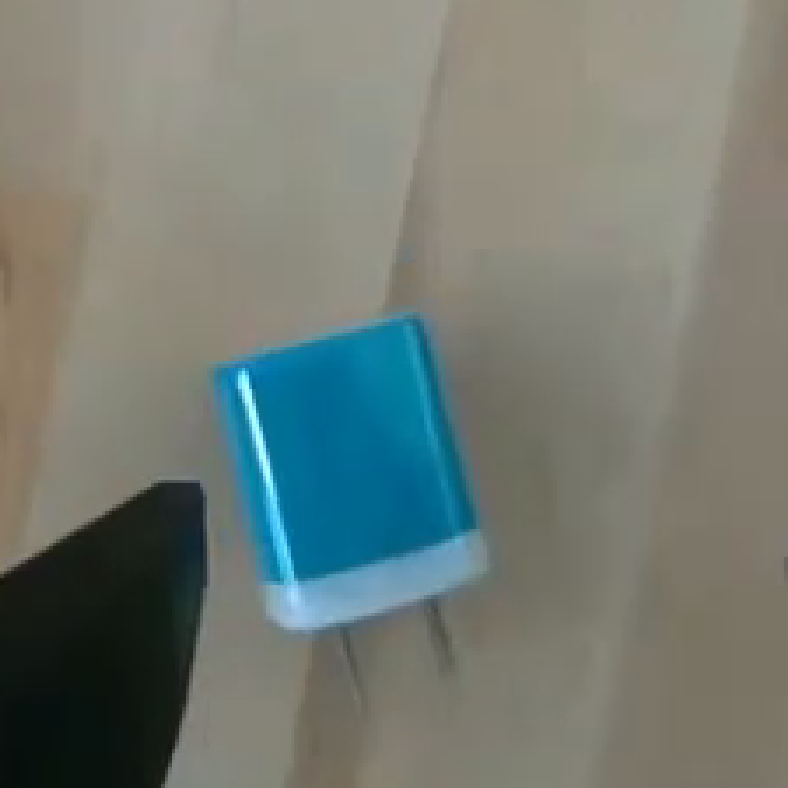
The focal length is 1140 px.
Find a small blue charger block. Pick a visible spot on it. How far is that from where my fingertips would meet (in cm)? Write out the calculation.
Where the fingertips would meet: pixel (511, 527), depth ≈ 11.0 cm
Small blue charger block: pixel (330, 404), depth ≈ 13.5 cm
Ahead = object depth - fingertip depth = 13.5 - 11.0 = 2.5 cm
Right of the fingertips ≈ -1.9 cm
Down from the fingertips ≈ -1.0 cm
Distance = √(ahead² + right² + down²) = √(2.5² + (-1.9)² + (-1.0)²) = 3.3 cm
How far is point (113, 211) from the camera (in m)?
0.159
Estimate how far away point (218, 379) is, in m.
0.136
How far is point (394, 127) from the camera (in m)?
0.166
